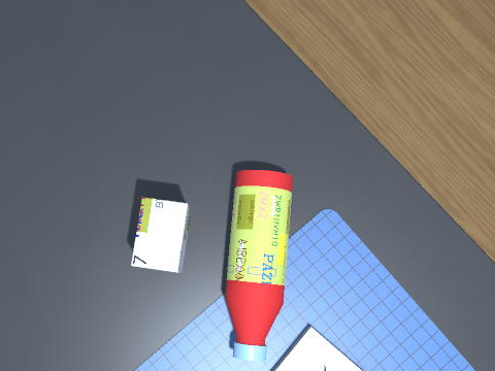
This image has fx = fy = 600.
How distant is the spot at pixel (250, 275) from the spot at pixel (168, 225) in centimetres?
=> 8.9
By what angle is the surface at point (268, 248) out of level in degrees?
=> 15
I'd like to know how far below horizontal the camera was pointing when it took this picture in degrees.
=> 80
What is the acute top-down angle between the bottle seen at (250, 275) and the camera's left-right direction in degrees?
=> 85
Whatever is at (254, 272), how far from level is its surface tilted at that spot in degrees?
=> 9
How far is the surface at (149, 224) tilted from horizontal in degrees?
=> 0
